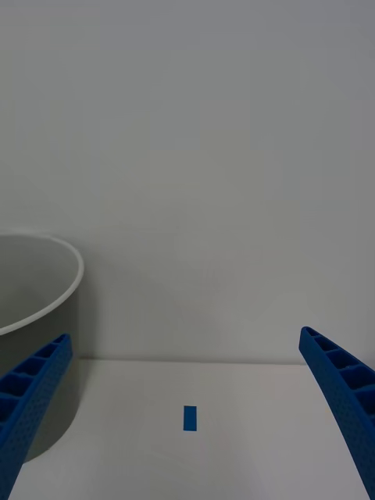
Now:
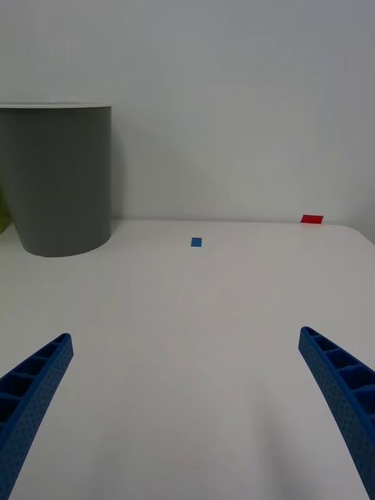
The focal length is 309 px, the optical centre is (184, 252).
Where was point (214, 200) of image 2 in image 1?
[210, 342]
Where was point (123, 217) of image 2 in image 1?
[95, 357]
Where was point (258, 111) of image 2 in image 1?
[272, 254]
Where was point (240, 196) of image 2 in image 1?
[242, 338]
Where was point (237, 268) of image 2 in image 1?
[246, 489]
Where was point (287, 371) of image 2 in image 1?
out of view
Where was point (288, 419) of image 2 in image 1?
out of view
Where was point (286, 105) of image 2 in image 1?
[308, 249]
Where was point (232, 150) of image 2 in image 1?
[236, 293]
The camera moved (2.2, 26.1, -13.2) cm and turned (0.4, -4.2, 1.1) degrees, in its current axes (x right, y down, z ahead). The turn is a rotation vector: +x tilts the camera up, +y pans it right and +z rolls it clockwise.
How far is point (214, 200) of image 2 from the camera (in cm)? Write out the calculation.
Same point in image 1: (210, 342)
Lens distortion: small
Corrected for the turn = (210, 342) rotated by (-0.4, 4.2, -1.1) degrees = (235, 344)
Disparity in y = 344 - 200 = 144 px
Pixels from centre = 344 - 252 = 92 px
Depth = (focal length * move down - pixels from centre * move ahead) / disparity = (309 * 26.1 - 92 * (-13.2)) / 144 = (8064.9 - (-1214.4)) / 144 = 9279.3 / 144 = 64.4 cm
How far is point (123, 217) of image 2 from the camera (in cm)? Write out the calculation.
Same point in image 1: (95, 357)
Lens distortion: small
Corrected for the turn = (95, 357) rotated by (-0.4, 4.2, -1.1) degrees = (121, 359)
Disparity in y = 359 - 217 = 142 px
Pixels from centre = 359 - 252 = 107 px
Depth = (focal length * move down - pixels from centre * move ahead) / disparity = (309 * 26.1 - 107 * (-13.2)) / 142 = (8064.9 - (-1412.4)) / 142 = 9477.3 / 142 = 66.7 cm
